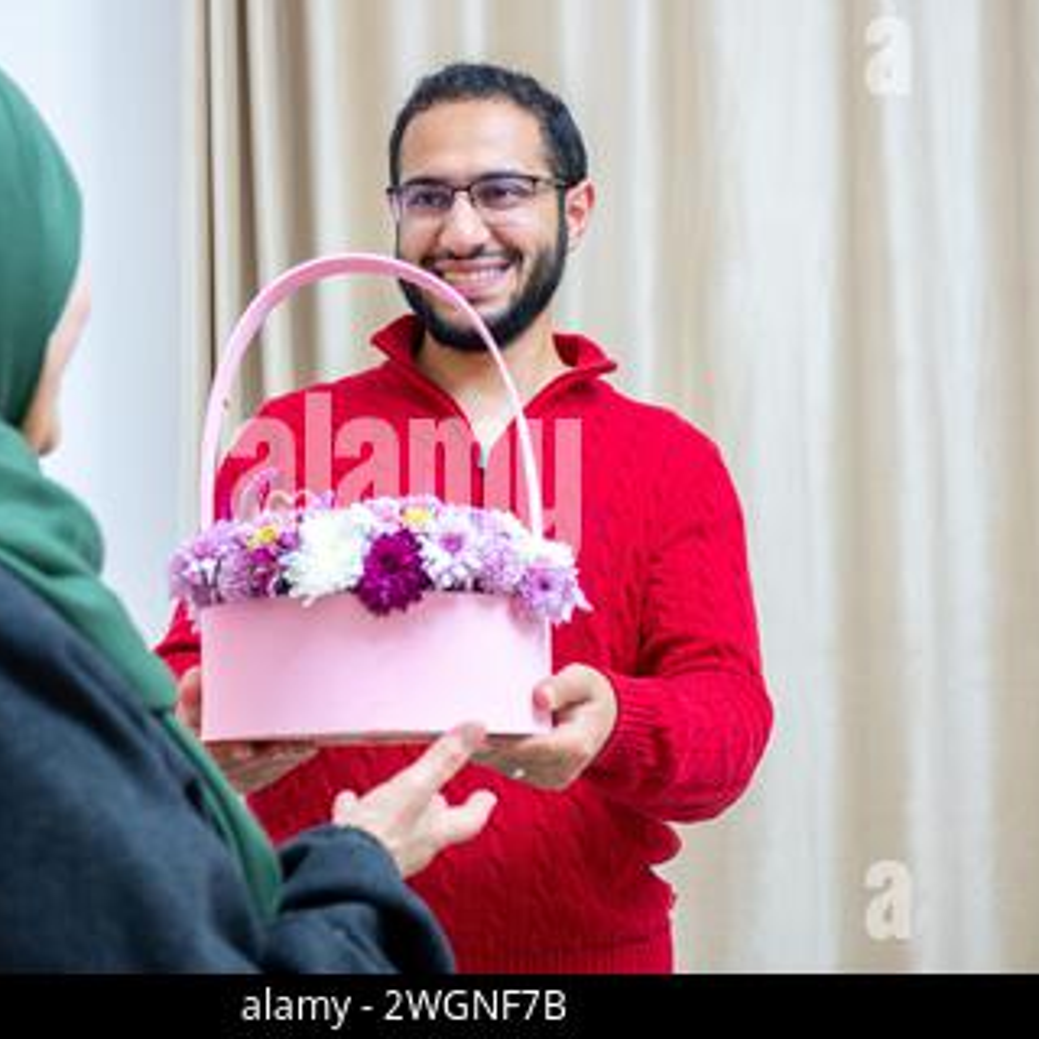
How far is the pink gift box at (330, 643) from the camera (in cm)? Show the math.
Edge pixels: (373, 252), (373, 739)
Actual size ≈ 39.0 cm
Apparent size = 739 - 252 = 487 px
Focal length ≈ 2030 px
Depth = focal length * actual size / apparent size = 2030 * 39.0 / 487 = 162.6 cm
